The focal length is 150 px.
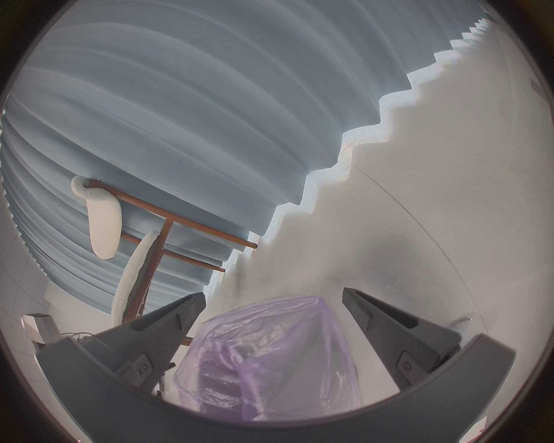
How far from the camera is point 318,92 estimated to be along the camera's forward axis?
35.2 cm

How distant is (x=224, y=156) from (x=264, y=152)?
0.121 m

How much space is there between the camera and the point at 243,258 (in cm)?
73.0

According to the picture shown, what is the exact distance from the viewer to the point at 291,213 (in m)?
0.563

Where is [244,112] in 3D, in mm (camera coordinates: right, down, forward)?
(-89, -306, 362)

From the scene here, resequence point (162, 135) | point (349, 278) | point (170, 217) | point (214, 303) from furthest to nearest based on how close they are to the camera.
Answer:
1. point (214, 303)
2. point (170, 217)
3. point (162, 135)
4. point (349, 278)

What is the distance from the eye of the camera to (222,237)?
589mm

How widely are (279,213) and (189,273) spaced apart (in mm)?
673

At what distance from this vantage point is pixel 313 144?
0.401 metres

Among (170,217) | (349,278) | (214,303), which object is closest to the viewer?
(349,278)

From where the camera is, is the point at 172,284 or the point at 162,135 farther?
the point at 172,284

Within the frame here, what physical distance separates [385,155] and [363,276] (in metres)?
0.311

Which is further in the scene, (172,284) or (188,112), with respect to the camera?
(172,284)

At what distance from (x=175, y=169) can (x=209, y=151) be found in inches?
5.77

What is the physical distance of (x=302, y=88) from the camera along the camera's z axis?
340 millimetres

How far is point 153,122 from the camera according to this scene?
0.935 feet

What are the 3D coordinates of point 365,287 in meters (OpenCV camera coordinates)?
(0.182, 0.135, 0.263)

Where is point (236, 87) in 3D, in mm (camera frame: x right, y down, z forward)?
(-95, -321, 280)

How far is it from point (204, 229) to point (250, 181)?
0.258m

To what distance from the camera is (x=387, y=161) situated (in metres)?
0.316

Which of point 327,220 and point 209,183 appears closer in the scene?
point 327,220

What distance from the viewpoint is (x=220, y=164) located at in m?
0.435

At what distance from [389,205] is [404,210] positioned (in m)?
0.037
